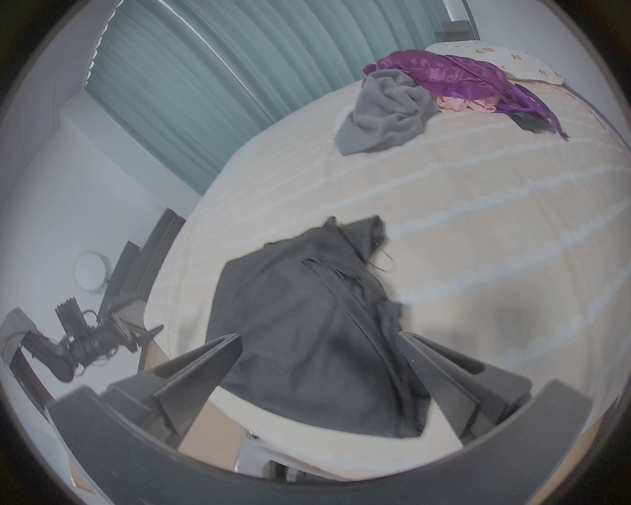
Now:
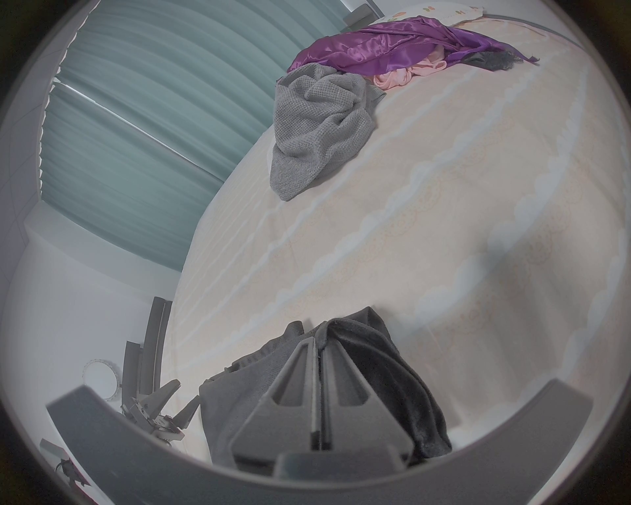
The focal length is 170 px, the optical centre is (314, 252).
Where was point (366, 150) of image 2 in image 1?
[410, 144]
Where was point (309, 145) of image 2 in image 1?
[376, 125]
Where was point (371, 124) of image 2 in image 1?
[420, 129]
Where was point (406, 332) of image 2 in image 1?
[395, 233]
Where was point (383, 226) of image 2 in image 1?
[401, 186]
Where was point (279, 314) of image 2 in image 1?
[321, 217]
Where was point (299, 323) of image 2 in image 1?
[335, 220]
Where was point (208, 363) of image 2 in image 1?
[234, 251]
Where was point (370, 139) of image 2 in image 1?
[415, 138]
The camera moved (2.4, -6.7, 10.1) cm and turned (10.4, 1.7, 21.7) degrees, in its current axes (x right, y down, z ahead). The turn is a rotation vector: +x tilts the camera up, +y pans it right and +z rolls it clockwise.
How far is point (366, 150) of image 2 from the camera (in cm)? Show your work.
Same point in image 1: (410, 144)
Lens distortion: too large to triangulate
Depth ≈ 17.2 cm
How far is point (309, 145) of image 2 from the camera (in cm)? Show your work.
Same point in image 1: (376, 125)
Lens distortion: too large to triangulate
Depth ≈ 16.9 cm
